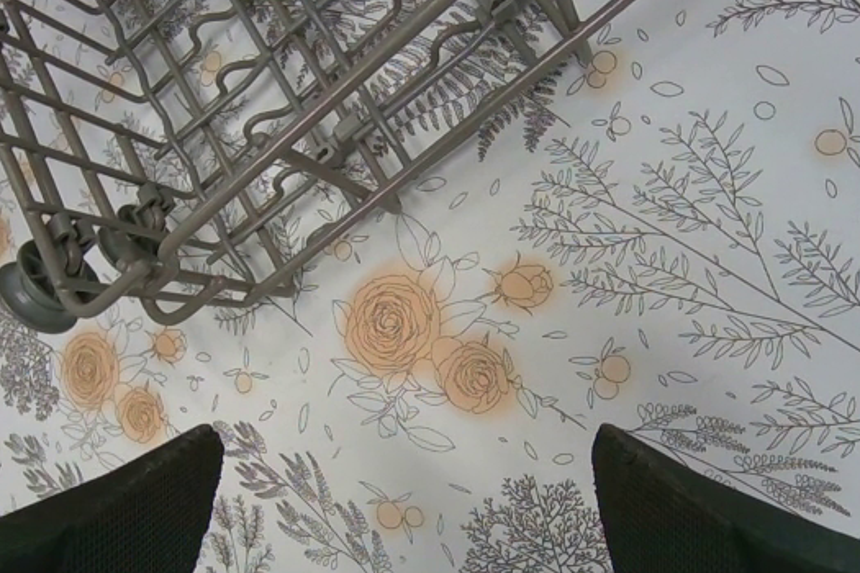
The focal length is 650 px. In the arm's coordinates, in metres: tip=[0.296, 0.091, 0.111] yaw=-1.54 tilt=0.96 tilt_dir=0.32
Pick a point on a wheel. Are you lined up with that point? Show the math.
Wheel: at (25, 290)
Where the gripper would land if lowered vertically: (510, 414)
Offset right in the picture ≈ -0.139 m
Offset up in the picture ≈ 0.042 m
Picture right, in the arm's axes = (cos(yaw), sin(yaw)) = (cos(-1.54), sin(-1.54)) = (0.031, -1.000)
Picture up, in the arm's axes = (-sin(yaw), cos(yaw)) = (1.000, 0.031)
Move = offset right × picture right + offset up × picture up = -0.139 × (0.031, -1.000) + 0.042 × (1.000, 0.031) = (0.038, 0.140) m
New position = tip + move = (0.296, 0.091) + (0.038, 0.140) = (0.334, 0.231) m
Length of the move = √(0.038² + 0.140²) = 0.145 m
Lined up (within 0.02 m)? 0.145 ≥ 0.02, so no
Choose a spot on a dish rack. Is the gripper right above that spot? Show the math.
Dish rack: at (153, 192)
Where the gripper would land if lowered vertically: (510, 414)
Offset right in the picture ≈ -0.139 m
Offset up in the picture ≈ 0.090 m
Picture right, in the arm's axes = (cos(yaw), sin(yaw)) = (cos(-1.54), sin(-1.54)) = (0.031, -1.000)
Picture up, in the arm's axes = (-sin(yaw), cos(yaw)) = (1.000, 0.031)
Move = offset right × picture right + offset up × picture up = -0.139 × (0.031, -1.000) + 0.090 × (1.000, 0.031) = (0.086, 0.142) m
New position = tip + move = (0.296, 0.091) + (0.086, 0.142) = (0.382, 0.233) m
Length of the move = √(0.086² + 0.142²) = 0.166 m
Lined up (within 0.02 m)? 0.166 ≥ 0.02, so no
